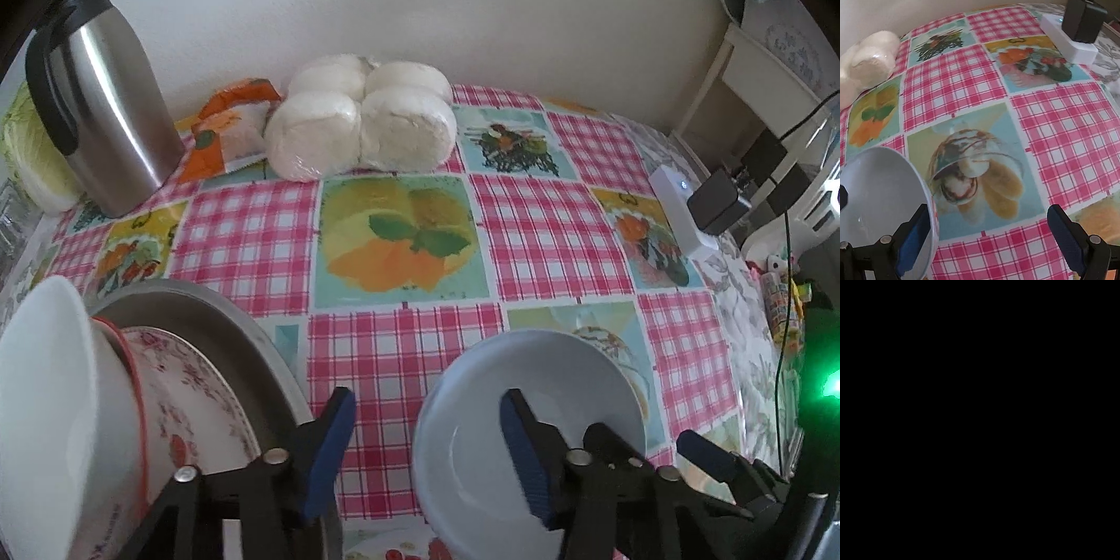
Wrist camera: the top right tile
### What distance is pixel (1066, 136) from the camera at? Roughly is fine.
Somewhere near 14 centimeters.

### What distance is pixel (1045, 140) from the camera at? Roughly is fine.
Somewhere near 14 centimeters.

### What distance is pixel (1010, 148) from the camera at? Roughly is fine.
Somewhere near 15 centimeters.

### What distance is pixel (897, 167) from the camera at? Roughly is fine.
Somewhere near 13 centimeters.

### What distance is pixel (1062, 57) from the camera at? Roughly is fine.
Somewhere near 19 centimeters.

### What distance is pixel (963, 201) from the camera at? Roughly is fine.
Somewhere near 13 centimeters.

